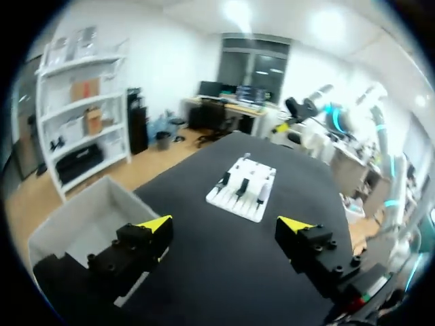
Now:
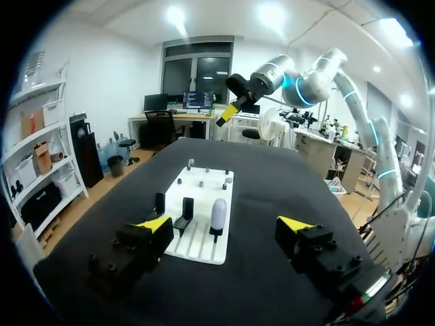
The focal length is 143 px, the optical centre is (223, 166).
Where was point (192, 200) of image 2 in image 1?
[247, 180]
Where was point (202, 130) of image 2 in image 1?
[251, 123]
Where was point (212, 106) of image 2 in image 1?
[263, 103]
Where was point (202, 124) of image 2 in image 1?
[252, 119]
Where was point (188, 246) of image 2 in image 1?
[240, 207]
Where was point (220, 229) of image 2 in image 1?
[262, 201]
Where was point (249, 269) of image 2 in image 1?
[273, 229]
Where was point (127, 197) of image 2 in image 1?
[197, 170]
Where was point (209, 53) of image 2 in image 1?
[267, 52]
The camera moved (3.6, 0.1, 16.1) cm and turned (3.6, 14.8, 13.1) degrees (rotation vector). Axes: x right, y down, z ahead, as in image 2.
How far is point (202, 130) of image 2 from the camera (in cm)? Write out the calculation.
Same point in image 1: (251, 123)
Lens distortion: small
Corrected for the turn = (251, 123) rotated by (-3.6, -14.8, -13.1) degrees = (205, 132)
Parallax in x = 205 - 202 = 3 px, too small to triangulate
Depth ≈ 232.0 cm
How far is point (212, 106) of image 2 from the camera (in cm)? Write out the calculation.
Same point in image 1: (263, 103)
Lens distortion: too large to triangulate
Depth ≈ 241.6 cm
